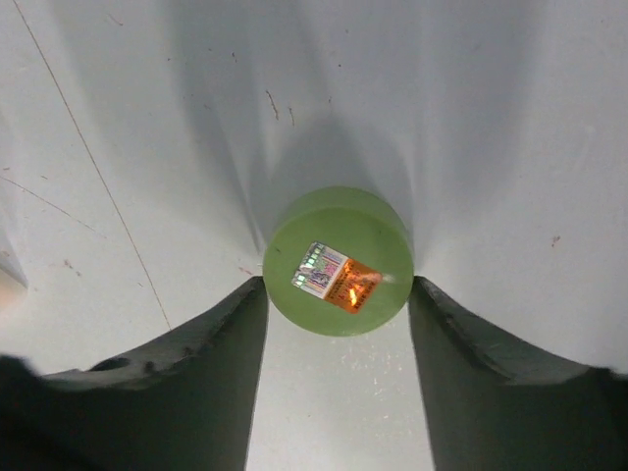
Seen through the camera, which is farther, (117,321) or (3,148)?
(117,321)

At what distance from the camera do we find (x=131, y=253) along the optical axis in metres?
0.163

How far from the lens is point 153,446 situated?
2.46 inches

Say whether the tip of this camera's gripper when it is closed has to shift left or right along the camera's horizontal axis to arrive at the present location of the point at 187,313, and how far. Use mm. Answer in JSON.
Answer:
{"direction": "left", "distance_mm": 59}

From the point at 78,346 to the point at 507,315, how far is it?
0.180 meters

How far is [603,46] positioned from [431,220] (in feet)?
0.230

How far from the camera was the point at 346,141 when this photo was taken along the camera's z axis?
5.30 inches

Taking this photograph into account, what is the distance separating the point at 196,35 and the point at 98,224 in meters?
0.078

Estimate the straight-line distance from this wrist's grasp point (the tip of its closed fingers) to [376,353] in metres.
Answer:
0.041

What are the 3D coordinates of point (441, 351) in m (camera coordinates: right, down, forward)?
(0.032, 0.029, 0.102)

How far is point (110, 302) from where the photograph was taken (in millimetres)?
175

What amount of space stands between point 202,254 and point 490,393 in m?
0.117

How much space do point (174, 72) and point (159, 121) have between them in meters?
0.017

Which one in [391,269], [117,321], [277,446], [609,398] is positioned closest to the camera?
[609,398]

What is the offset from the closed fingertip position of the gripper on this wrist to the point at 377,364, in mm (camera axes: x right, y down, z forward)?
(17, 35, 23)

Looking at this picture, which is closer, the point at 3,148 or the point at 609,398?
the point at 609,398

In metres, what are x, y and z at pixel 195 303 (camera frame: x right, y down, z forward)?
(-0.046, 0.027, 0.170)

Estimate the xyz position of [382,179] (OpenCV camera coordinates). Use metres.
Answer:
(0.023, -0.019, 0.138)

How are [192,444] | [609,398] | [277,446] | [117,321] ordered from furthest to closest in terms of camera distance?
[277,446]
[117,321]
[192,444]
[609,398]

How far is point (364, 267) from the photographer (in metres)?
0.125

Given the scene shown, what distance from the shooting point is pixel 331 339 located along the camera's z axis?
17.0 centimetres

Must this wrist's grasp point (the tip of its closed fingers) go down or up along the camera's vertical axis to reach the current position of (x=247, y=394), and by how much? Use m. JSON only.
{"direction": "down", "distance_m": 0.026}

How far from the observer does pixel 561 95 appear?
12.1cm

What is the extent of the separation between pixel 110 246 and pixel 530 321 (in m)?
0.161

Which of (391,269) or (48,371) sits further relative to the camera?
(48,371)

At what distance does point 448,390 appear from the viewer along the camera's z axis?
9.5cm

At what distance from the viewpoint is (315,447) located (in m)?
0.199
